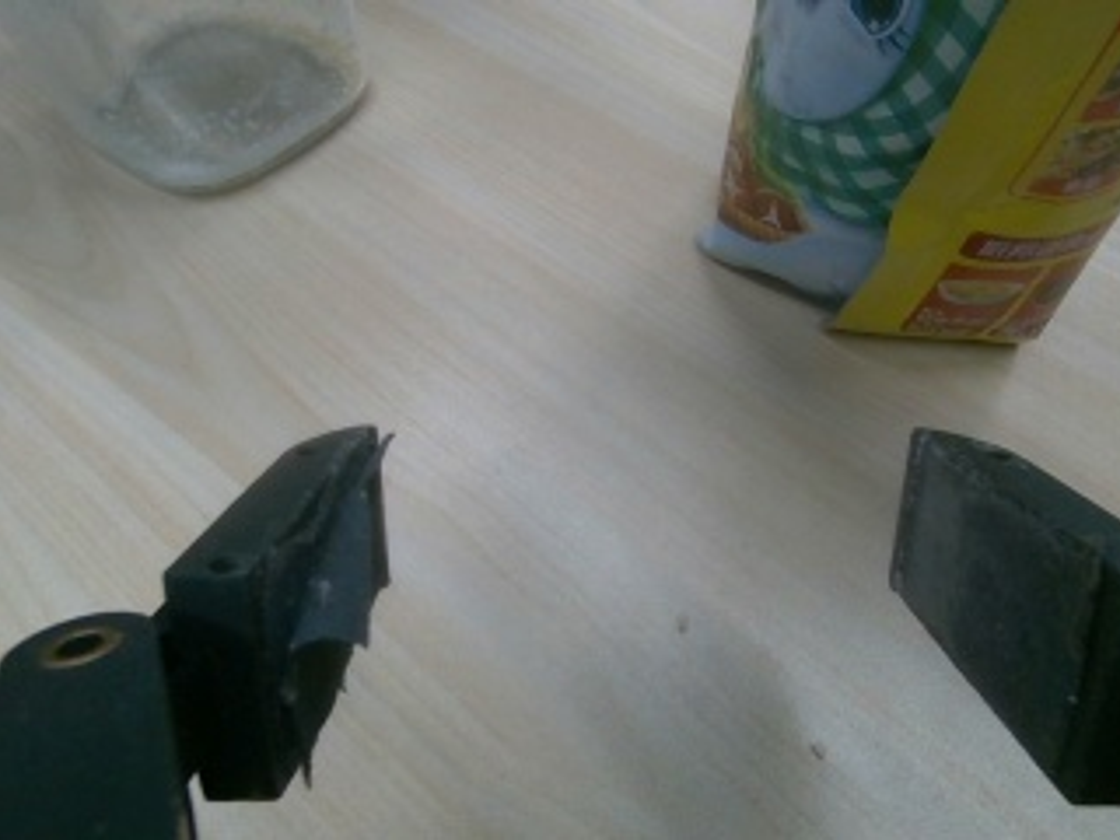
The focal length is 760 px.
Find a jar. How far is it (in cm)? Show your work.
Pixel: (201, 85)
Edges: (54, 96), (358, 96)
Size in the image = 358 − 54 = 304 px
Physical size ≈ 9.1 cm
Distance = focal length × physical size ÷ size in the image = 760 × 9.1 ÷ 304 = 22.8 cm
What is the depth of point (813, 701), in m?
0.130
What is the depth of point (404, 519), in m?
0.149
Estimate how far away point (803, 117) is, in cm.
12.8
